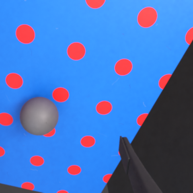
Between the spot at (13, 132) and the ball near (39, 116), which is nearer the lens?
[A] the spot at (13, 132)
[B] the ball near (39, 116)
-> B
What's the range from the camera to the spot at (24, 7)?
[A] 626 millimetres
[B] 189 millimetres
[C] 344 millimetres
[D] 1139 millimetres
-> B
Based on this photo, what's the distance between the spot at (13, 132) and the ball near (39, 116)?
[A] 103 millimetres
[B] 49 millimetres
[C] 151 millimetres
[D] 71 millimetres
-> D
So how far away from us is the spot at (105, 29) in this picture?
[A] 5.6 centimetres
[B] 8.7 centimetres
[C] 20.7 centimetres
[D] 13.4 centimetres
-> C
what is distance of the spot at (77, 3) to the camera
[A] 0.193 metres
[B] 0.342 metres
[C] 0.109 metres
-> A
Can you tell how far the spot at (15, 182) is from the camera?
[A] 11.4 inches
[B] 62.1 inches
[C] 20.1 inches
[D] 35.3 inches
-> A
